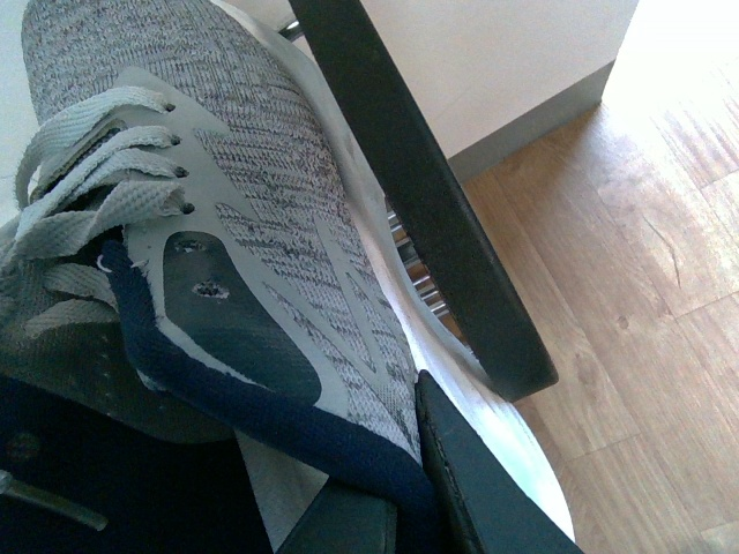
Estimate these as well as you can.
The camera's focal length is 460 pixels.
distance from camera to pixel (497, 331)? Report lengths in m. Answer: Around 0.130m
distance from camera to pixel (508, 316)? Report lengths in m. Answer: Around 0.128m
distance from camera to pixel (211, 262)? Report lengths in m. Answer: Around 0.082m
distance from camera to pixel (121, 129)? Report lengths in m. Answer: Around 0.105m
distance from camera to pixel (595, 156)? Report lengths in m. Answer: Around 0.668m
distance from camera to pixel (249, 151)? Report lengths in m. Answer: Around 0.107m
